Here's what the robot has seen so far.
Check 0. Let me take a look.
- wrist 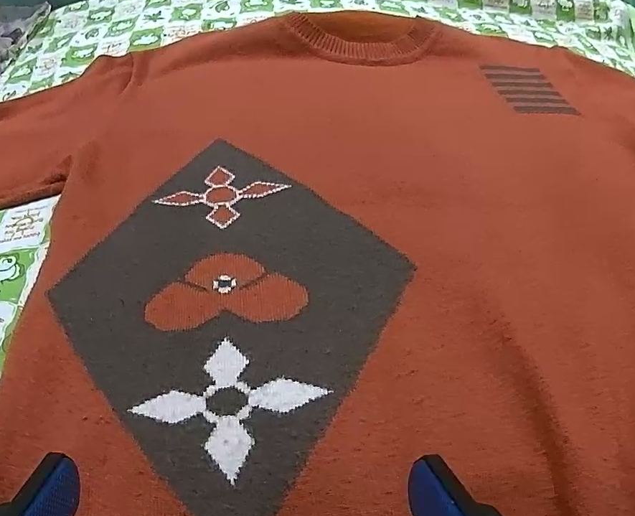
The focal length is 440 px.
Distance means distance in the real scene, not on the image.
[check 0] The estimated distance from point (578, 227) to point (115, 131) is 32 cm.
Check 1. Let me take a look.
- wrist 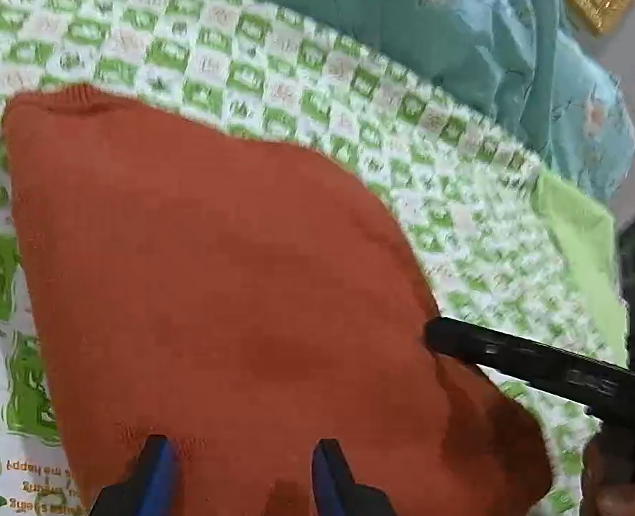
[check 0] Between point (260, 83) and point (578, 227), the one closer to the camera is point (578, 227).
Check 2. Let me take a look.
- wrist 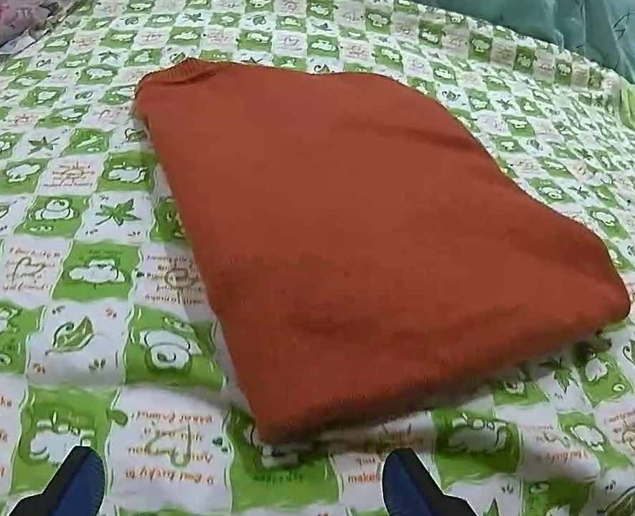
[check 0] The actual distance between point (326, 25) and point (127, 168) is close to 26 cm.
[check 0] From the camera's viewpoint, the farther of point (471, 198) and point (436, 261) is point (471, 198).
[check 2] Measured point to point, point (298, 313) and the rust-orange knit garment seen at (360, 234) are 6 cm apart.
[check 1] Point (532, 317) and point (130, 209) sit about 42 cm from each other.
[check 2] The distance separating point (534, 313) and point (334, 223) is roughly 11 cm.
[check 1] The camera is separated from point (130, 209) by 18 cm.
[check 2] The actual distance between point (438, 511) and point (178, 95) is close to 32 cm.
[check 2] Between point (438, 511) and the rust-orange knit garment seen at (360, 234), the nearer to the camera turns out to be point (438, 511).
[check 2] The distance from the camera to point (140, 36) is 46 cm.
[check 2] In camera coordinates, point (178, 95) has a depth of 32 cm.
